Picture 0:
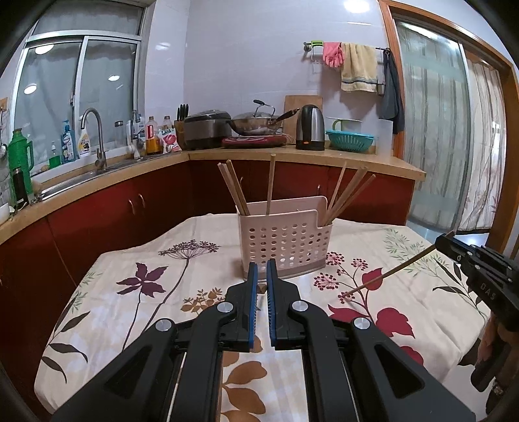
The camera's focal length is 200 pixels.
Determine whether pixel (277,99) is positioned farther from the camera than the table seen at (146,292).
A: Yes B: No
A
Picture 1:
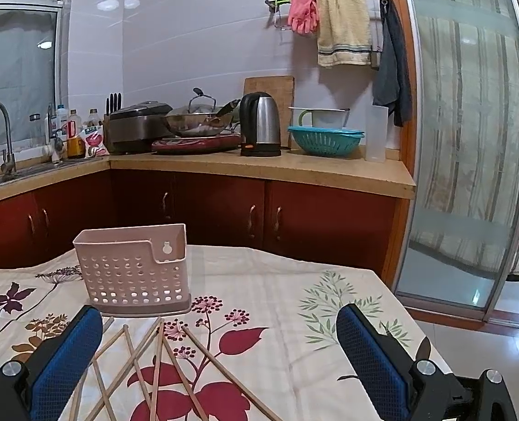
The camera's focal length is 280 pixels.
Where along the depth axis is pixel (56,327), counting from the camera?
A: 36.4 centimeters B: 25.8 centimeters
A
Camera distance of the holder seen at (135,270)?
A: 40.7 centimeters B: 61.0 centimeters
A
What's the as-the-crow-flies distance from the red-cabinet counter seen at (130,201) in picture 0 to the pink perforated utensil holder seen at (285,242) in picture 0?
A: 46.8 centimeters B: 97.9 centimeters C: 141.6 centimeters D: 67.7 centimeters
D
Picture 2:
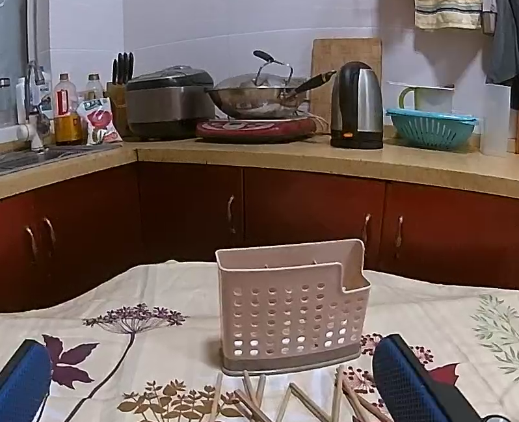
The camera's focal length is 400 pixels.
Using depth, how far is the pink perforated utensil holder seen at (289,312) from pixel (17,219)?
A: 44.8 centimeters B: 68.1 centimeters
B
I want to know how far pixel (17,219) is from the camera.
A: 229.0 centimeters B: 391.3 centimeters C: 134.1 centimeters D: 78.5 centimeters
D
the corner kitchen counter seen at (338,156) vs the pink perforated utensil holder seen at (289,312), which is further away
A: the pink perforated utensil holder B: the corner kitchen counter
B
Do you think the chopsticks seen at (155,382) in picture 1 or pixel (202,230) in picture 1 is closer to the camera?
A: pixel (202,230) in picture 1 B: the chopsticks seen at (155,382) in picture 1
B
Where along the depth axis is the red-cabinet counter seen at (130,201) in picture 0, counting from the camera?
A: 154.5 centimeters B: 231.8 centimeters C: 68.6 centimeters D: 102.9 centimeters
C
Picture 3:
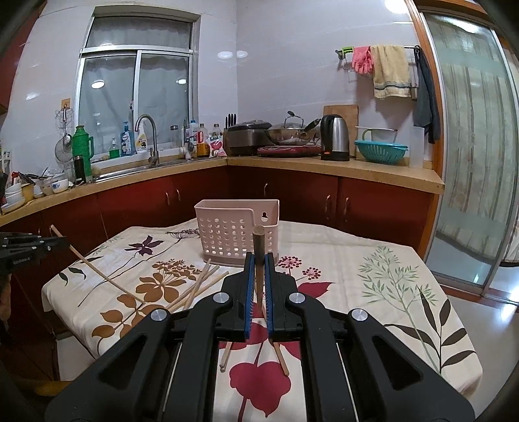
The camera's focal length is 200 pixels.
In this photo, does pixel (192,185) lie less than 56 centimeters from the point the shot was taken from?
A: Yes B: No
B
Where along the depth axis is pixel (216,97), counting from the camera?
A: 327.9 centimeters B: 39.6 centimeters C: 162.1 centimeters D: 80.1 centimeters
C
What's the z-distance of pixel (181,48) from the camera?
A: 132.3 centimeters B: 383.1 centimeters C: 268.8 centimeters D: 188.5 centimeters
A
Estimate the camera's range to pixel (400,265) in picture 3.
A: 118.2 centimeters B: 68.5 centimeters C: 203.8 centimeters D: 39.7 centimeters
D
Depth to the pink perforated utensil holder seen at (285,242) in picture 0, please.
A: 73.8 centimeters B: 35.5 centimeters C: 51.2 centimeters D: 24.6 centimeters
B
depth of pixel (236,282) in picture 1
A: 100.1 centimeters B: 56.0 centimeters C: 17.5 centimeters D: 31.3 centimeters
B
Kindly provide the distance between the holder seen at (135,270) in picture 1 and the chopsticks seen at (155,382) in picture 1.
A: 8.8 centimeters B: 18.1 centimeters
B
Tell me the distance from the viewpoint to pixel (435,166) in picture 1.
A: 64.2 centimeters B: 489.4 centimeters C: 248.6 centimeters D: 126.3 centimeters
D
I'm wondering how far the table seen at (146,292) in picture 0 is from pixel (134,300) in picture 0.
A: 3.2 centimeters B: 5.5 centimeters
A
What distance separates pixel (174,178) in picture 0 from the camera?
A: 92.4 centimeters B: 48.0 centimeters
A
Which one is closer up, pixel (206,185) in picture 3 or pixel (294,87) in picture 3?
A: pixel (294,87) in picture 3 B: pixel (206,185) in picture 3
B
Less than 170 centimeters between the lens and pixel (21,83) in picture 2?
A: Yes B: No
A
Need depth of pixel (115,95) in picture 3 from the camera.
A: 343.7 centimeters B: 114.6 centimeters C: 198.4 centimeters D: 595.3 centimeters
B
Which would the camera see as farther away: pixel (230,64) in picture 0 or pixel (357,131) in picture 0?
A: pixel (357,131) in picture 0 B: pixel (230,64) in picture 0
B
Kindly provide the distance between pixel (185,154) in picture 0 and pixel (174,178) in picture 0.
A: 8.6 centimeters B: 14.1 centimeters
B
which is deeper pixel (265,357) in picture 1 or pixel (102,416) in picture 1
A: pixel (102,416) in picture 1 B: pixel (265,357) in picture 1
B
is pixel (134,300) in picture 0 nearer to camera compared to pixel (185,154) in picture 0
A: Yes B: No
A
